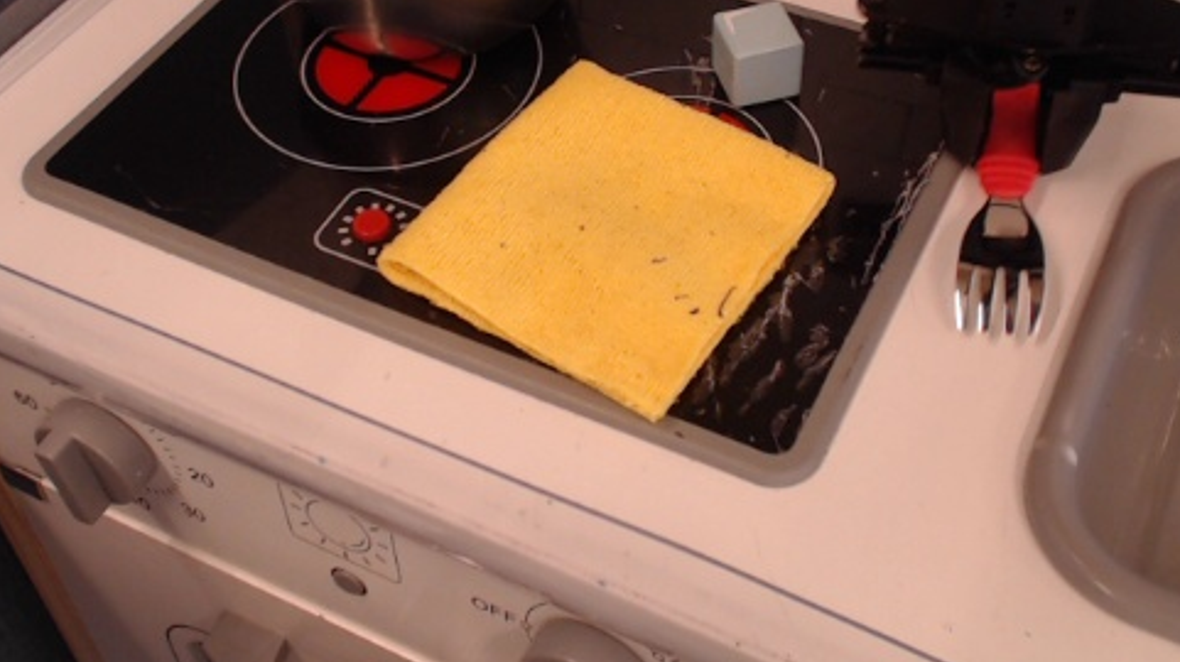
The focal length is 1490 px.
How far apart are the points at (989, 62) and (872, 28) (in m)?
0.037
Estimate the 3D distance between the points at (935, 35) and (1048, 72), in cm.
3.6
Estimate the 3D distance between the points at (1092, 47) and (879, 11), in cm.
6.2
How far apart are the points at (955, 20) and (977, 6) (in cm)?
0.9
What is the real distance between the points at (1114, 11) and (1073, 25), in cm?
2.1
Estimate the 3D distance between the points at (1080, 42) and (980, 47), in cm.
3.4
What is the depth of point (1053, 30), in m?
0.428
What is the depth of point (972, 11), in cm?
44.2
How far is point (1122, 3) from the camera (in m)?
0.439
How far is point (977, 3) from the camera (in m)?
0.444
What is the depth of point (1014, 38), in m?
0.434
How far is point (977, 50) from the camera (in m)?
0.457
